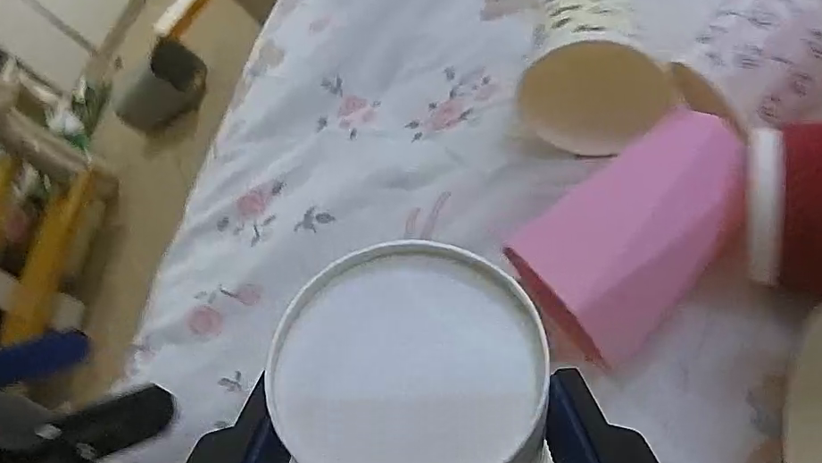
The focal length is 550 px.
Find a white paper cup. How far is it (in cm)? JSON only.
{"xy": [410, 363], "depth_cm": 9.7}
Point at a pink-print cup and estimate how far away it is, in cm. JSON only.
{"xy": [777, 48], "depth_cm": 17.7}
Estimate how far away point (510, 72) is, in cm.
30.2
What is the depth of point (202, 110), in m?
1.414
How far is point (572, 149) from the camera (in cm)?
25.8
